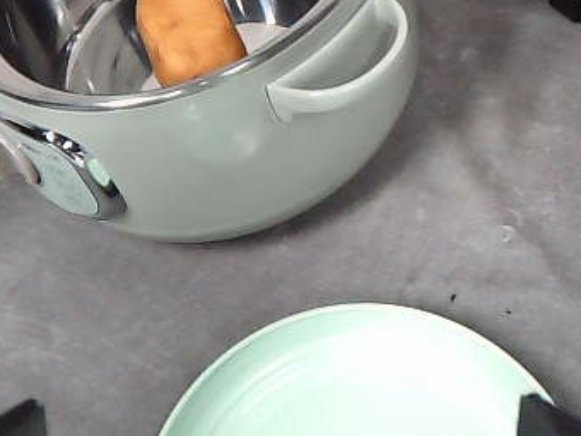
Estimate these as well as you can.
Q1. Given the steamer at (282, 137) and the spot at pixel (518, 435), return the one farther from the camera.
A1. steamer at (282, 137)

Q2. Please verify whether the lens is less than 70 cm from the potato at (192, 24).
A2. Yes

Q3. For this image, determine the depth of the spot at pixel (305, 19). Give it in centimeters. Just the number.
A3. 34.4

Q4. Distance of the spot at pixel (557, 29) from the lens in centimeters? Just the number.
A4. 48.2

